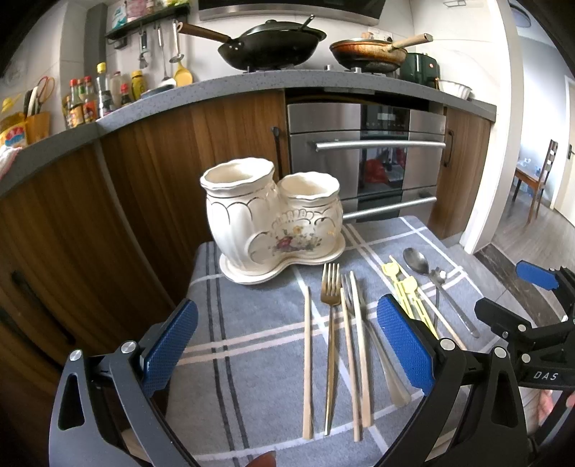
Operator: So how far away from us is pixel (188, 323) in this picture? Use cm.
Robot: approximately 9.3 cm
Operator: how far away is pixel (355, 249) from the camera in this shot
Use cm.
Robot: approximately 34.8 cm
Operator: distance camera pixel (284, 380)
Use cm.
Robot: approximately 19.3 cm
Operator: Estimate depth: pixel (198, 59). Use cm.
Robot: approximately 69.0 cm
Operator: Work out how far pixel (389, 246) is from the camera's viewpoint. Use cm.
Robot: approximately 34.6 cm
Operator: Tell me how far into the scene pixel (238, 362) sits, measured from the camera. Use cm.
Robot: approximately 21.1 cm
Operator: Estimate how far from the lens pixel (419, 205) is. Use cm.
Robot: approximately 74.3 cm
